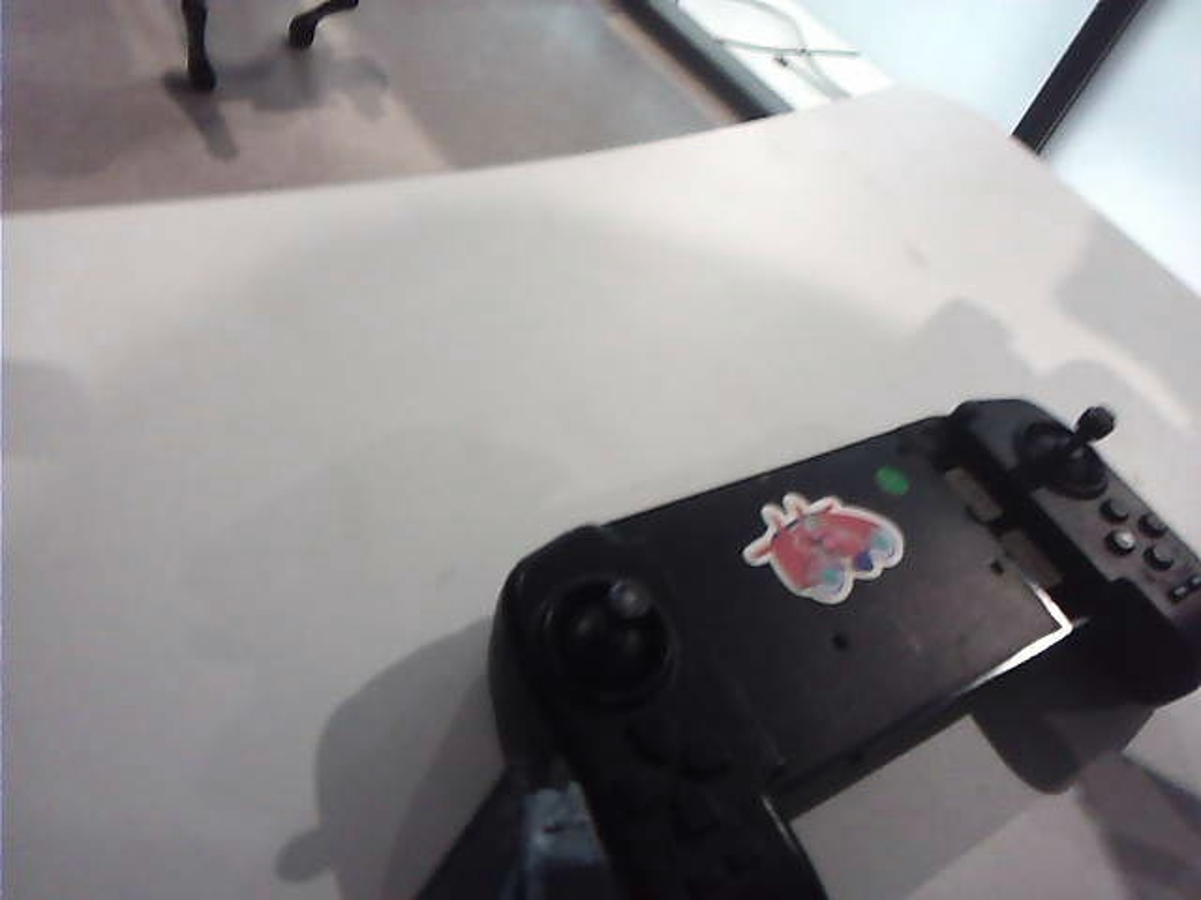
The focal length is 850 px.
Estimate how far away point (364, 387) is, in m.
0.271
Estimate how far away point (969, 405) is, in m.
0.289
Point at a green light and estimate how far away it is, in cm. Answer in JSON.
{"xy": [890, 479], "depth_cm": 26.6}
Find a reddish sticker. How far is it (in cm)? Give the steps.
Pixel: (822, 544)
Endpoints: (765, 521), (879, 573)
Apparent span = √((879 − 765)² + (573 − 521)²) = 125 px
Physical span ≈ 3.5 cm
Distance from the camera = focal length × physical span / apparent span = 850 × 3.5 / 125 = 23.8 cm
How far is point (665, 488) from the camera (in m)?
0.278
